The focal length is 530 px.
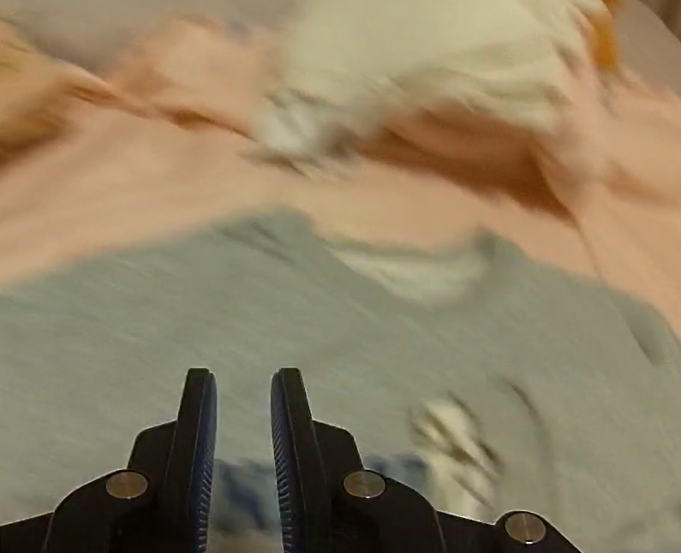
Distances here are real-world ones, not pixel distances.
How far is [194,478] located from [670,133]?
1.995 feet

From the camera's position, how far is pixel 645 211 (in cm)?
47.4

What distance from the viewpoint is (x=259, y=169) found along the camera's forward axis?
0.377 metres

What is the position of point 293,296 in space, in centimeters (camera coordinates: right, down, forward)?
(-2.6, 1.1, 28.9)

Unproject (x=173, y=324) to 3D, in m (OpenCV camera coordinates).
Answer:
(-0.085, 0.026, 0.263)

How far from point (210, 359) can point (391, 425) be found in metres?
0.095

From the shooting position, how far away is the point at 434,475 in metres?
0.238

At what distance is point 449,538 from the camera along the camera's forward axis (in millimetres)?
73

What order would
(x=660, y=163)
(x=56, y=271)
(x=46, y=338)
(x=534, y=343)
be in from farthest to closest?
(x=660, y=163), (x=534, y=343), (x=56, y=271), (x=46, y=338)

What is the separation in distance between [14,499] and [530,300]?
0.314 metres

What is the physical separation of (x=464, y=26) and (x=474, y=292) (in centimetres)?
19.0

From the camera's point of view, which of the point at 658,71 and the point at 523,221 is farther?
the point at 658,71

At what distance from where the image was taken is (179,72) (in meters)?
0.392

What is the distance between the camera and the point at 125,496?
0.068m

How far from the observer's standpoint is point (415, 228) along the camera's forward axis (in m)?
0.371

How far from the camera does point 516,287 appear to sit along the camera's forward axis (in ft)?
1.120

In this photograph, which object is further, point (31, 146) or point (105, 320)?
point (31, 146)

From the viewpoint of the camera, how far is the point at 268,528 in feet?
0.664

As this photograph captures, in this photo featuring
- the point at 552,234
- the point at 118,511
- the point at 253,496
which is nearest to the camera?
the point at 118,511

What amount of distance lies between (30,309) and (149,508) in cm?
22.1

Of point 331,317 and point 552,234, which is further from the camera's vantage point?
point 552,234

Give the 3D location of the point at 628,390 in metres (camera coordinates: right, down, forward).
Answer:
(0.187, 0.073, 0.299)

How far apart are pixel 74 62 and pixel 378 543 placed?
45.2 cm
